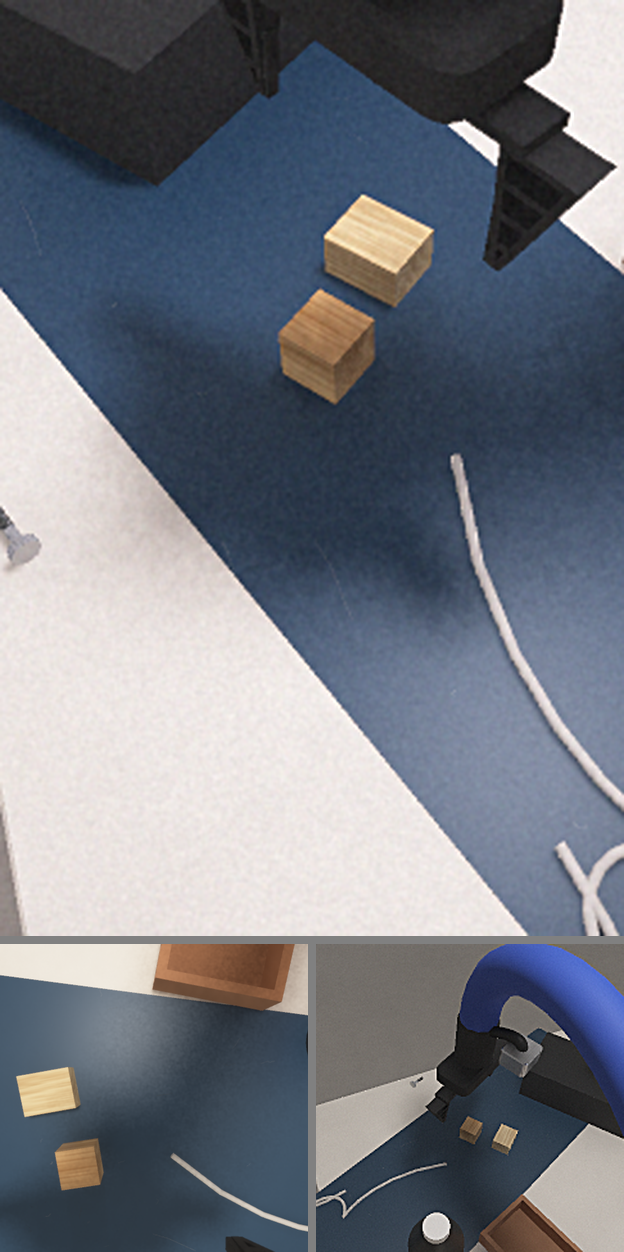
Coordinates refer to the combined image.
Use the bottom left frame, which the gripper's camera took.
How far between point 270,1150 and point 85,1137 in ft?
0.52

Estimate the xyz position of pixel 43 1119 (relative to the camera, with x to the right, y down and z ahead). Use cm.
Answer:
(-9.3, 1.8, 27.1)

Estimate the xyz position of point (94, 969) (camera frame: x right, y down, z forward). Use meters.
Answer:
(-0.049, -0.105, 0.264)

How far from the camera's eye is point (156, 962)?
0.875ft

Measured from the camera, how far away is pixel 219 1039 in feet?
0.90

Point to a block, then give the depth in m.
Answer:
(80, 1164), 0.246 m

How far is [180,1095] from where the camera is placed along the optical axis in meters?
0.28

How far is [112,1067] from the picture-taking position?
271 millimetres

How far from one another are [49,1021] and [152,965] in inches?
3.80

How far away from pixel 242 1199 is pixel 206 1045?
136 mm

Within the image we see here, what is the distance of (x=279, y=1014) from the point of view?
27.7 cm

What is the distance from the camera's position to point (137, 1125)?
0.907ft

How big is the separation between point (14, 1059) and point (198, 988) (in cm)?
15.7

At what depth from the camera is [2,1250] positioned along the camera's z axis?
0.912ft

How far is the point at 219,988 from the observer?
0.777ft
